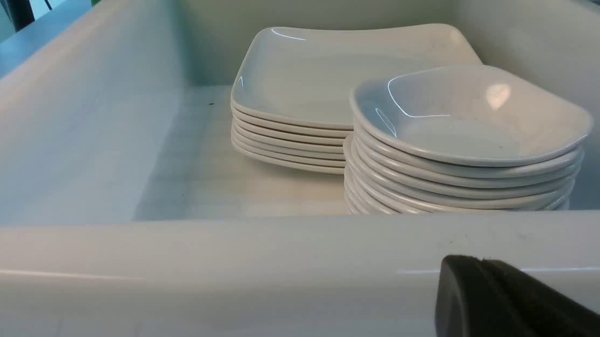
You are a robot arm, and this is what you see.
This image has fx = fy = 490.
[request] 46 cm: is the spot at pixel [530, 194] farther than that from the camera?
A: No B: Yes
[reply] A
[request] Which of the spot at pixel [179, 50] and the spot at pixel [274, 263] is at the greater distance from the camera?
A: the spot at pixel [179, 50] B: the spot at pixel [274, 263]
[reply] A
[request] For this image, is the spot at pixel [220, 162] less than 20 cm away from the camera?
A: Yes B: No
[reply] B
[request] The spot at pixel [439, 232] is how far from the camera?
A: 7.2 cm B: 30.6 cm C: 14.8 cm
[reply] C
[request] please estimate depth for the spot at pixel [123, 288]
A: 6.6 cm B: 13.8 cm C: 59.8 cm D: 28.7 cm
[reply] B
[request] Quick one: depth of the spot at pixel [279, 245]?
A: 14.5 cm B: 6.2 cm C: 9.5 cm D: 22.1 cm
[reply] A
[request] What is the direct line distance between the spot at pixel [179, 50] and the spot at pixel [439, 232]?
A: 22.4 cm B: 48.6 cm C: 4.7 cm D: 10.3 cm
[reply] B
